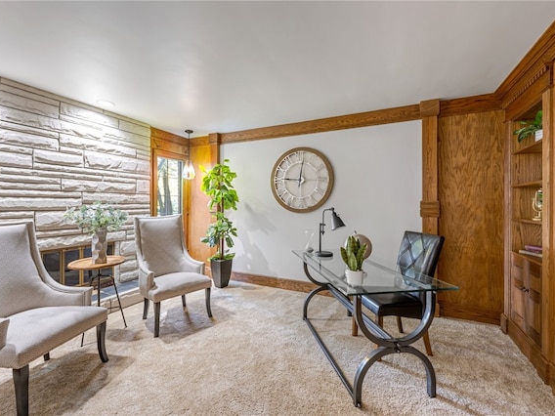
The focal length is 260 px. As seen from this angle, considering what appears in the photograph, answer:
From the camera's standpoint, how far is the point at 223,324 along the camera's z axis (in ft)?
8.62

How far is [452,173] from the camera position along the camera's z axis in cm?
290

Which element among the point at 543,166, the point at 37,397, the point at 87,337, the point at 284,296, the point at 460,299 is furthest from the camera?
the point at 284,296

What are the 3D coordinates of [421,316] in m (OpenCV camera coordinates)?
(1.11, 0.84, 2.03)

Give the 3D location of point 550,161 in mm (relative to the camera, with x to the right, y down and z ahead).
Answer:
(1887, -321, 1826)

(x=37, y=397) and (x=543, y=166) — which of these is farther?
(x=543, y=166)

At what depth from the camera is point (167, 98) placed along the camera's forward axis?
281 centimetres

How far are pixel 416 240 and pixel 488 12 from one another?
172 centimetres

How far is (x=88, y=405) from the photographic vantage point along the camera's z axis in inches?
61.2

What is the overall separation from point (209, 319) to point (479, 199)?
3130mm

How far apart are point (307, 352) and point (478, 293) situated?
6.59 ft

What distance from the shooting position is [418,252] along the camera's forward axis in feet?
7.76

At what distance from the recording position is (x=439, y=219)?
2.92m

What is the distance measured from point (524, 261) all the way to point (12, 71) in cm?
472

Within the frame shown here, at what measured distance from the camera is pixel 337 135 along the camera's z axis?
3453 millimetres

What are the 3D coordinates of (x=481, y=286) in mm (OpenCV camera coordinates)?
(2155, 833, 2787)

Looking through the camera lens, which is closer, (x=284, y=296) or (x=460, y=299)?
(x=460, y=299)

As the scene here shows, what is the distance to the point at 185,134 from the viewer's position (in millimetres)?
4293

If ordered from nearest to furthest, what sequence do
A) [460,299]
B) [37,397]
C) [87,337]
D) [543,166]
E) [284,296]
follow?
[37,397], [543,166], [87,337], [460,299], [284,296]

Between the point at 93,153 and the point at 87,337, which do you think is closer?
the point at 87,337

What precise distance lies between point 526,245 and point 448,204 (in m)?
0.74

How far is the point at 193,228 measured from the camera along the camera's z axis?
444 cm

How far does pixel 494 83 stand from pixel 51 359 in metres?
4.51
